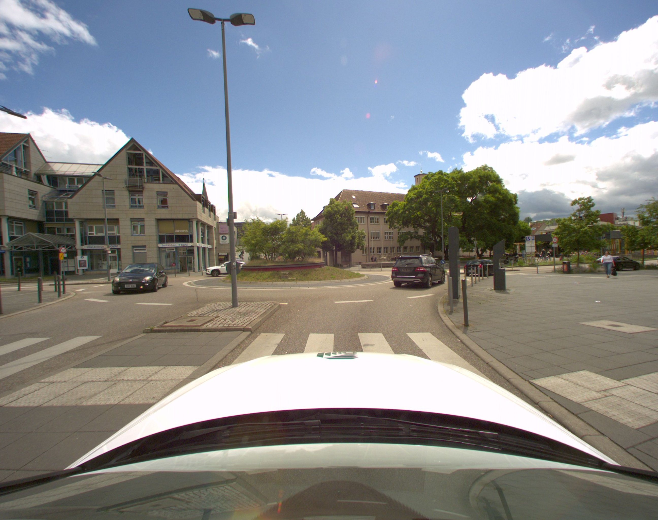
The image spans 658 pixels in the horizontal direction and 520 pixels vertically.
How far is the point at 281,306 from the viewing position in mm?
7960

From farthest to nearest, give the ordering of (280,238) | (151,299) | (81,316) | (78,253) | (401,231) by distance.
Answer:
(401,231) → (78,253) → (280,238) → (151,299) → (81,316)

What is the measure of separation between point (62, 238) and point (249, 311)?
126ft

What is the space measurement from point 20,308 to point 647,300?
20141 mm

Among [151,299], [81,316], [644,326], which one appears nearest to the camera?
[644,326]

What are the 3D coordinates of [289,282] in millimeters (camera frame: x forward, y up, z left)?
(15732, -1514, 2816)

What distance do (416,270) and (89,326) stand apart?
12.0 meters

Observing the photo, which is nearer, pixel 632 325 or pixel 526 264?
pixel 632 325

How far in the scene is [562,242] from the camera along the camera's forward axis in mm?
22369

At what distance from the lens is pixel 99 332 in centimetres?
541

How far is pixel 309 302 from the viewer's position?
875 centimetres

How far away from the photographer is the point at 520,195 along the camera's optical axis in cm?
4579

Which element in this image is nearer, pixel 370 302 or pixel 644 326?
pixel 644 326

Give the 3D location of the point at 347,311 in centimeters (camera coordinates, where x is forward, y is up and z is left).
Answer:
(718, -153, -42)

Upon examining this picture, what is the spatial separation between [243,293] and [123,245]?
1117 inches

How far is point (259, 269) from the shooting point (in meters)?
18.1

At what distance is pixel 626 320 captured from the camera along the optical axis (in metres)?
5.31

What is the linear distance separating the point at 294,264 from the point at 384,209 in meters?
44.1

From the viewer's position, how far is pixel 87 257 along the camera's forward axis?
2986cm

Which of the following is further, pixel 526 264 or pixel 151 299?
pixel 526 264

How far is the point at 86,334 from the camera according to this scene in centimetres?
530

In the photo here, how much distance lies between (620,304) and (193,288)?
17952mm

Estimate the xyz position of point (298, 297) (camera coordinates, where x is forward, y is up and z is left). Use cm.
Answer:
(981, -155, 140)
